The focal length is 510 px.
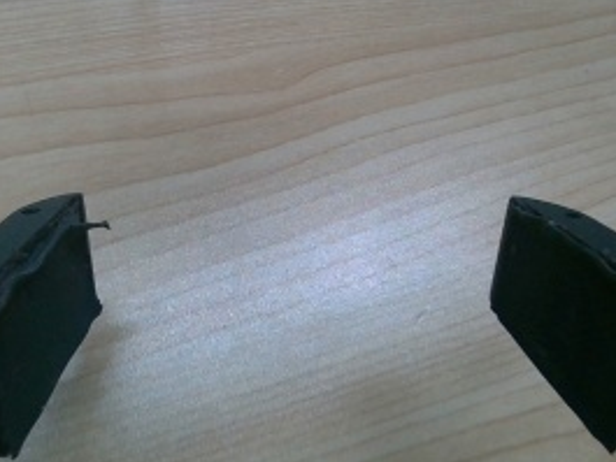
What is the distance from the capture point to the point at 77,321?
0.290ft

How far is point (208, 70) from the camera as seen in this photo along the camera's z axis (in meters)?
0.156

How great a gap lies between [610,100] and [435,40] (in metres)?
0.068

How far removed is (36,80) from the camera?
140 millimetres

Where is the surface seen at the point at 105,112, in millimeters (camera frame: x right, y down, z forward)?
(-58, -34, 140)

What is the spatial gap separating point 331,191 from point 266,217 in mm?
21

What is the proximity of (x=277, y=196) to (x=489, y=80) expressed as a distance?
0.096 m

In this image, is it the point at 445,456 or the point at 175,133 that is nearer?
the point at 445,456

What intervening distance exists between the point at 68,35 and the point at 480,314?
14.6 centimetres

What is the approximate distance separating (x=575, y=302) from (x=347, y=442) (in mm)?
57

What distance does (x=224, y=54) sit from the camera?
16.1 centimetres

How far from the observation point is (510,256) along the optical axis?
0.324 ft

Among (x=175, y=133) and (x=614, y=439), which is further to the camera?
(x=175, y=133)

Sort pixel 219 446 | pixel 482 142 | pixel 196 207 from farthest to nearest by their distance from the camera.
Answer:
1. pixel 482 142
2. pixel 196 207
3. pixel 219 446

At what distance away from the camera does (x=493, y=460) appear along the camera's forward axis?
0.389 ft

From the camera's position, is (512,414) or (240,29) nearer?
(512,414)

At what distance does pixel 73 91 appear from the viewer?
5.53 inches

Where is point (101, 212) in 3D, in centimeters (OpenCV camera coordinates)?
(-5.3, -0.5, 12.5)

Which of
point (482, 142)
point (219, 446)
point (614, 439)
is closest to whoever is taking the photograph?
point (614, 439)

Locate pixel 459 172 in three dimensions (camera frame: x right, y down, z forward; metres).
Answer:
(0.046, -0.018, 0.159)

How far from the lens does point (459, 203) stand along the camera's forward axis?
6.05 inches

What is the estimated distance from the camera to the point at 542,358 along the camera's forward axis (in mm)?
92

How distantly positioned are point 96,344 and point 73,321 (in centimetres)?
2.6
